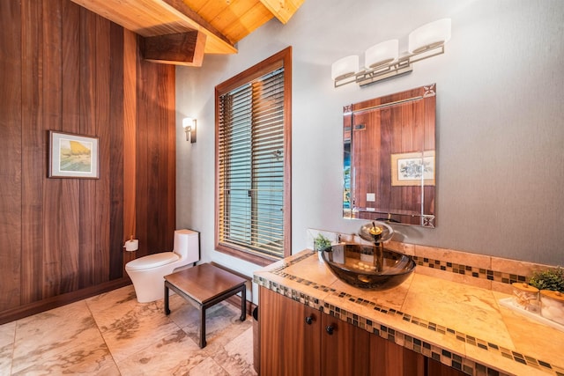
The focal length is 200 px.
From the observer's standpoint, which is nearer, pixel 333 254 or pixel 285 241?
pixel 333 254

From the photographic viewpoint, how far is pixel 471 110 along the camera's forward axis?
1.02 m

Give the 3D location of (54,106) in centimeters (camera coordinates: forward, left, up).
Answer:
(209, 236, 84)

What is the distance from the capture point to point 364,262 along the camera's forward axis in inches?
48.0

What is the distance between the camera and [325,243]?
1429mm

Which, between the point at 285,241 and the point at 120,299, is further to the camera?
the point at 120,299

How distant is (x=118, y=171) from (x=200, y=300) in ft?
6.61

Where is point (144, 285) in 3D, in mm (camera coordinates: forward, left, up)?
(2184, 1479, -1056)

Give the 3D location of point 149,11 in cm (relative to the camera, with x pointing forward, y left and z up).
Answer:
(200, 131, 174)

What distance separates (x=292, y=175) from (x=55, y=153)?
2.47m

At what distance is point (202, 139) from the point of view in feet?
8.82

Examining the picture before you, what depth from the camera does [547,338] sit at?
25.8 inches

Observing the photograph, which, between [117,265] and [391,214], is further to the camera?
[117,265]

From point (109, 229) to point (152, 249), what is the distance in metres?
0.60

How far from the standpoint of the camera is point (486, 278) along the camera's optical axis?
0.98m

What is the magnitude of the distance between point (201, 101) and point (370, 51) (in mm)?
2204

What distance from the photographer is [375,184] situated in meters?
1.30

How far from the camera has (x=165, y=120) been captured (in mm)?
2982

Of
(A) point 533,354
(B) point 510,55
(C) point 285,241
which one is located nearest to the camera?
(A) point 533,354

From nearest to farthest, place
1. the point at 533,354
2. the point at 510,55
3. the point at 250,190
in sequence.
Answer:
the point at 533,354 < the point at 510,55 < the point at 250,190

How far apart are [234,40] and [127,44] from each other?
1.52 meters

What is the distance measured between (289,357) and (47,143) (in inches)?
116

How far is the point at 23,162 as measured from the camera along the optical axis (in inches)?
76.7
